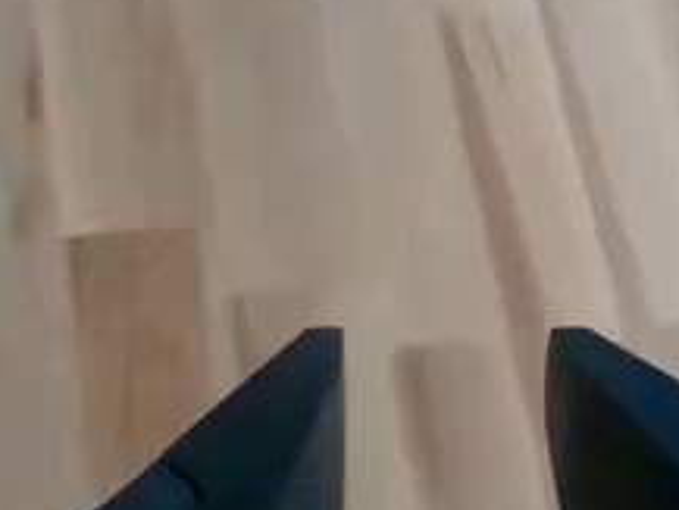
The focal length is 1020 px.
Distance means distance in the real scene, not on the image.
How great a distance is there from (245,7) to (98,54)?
0.052m

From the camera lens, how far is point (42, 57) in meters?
0.295

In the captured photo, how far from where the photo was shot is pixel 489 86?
0.352 meters

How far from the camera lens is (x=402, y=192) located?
0.328 m

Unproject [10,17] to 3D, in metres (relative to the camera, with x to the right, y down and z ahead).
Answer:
(-0.096, -0.070, 0.295)

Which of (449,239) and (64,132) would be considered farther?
(449,239)

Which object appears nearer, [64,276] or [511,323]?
[64,276]

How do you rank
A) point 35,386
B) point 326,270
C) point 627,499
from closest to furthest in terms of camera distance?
point 627,499, point 35,386, point 326,270

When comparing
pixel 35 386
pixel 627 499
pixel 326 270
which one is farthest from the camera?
pixel 326 270

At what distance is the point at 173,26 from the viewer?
0.314m

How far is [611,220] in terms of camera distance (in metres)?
0.356

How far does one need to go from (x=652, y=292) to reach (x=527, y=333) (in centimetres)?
5.5

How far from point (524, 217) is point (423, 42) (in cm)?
7.0

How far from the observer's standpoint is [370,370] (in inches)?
12.14

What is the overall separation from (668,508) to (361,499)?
0.755 ft

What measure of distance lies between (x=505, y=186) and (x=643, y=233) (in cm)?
5.7

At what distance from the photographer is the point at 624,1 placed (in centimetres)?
38.7

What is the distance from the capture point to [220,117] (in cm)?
31.2

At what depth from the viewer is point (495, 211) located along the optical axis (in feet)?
1.114

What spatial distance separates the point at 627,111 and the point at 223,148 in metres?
0.158

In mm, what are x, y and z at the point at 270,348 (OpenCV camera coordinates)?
(-20, 27, 298)

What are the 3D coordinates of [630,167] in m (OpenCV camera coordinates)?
(0.107, -0.032, 0.366)

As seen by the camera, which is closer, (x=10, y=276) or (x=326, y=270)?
(x=10, y=276)
